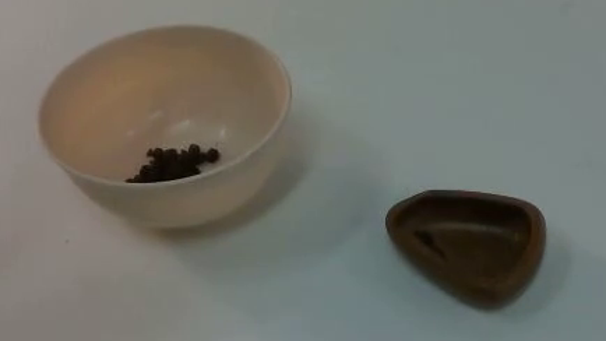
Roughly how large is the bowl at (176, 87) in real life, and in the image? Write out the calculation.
Real span ~ 13.9 cm
Edges: (39, 127), (282, 127)
Apparent span = 282 - 39 = 243 px
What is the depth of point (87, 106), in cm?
53.1
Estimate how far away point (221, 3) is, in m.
0.688
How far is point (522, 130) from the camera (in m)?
0.579
